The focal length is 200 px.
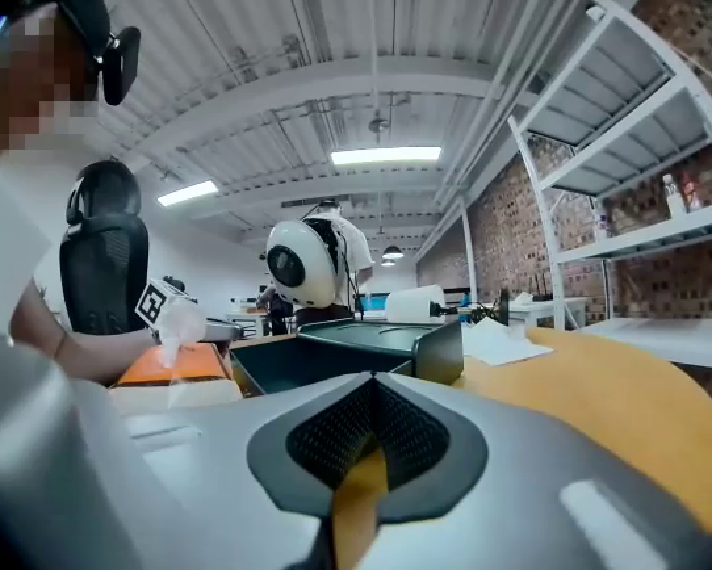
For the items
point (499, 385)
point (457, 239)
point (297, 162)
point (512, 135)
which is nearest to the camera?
point (499, 385)

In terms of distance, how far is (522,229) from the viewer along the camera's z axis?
1663mm

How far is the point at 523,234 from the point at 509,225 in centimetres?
28.5

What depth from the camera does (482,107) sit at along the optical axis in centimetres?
125.4

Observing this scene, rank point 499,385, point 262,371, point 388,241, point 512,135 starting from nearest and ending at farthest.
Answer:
point 499,385
point 262,371
point 512,135
point 388,241

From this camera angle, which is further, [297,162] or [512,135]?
[297,162]

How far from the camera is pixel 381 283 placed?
15.011 feet

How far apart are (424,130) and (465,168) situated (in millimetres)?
752

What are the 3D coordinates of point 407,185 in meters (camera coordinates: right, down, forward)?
(0.828, -1.632, 2.963)

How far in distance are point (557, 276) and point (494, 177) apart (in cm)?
202.3

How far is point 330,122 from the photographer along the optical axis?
6.698 ft

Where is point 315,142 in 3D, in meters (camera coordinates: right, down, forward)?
(-0.591, -1.949, 2.373)

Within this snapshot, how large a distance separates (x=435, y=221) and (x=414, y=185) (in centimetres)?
161.8

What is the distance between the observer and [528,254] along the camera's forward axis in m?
1.606

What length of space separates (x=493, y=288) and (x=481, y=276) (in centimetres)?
35.8

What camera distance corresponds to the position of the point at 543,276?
142.0 cm

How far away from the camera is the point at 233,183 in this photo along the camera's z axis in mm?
3059

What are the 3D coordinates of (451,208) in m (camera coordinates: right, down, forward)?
(1.746, -1.432, 3.269)

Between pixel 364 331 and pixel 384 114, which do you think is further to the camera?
pixel 384 114

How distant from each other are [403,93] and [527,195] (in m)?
1.711

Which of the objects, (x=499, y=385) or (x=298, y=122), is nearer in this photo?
(x=499, y=385)

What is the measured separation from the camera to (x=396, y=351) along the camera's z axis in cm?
19.9

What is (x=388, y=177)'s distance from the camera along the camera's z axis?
118.31 inches
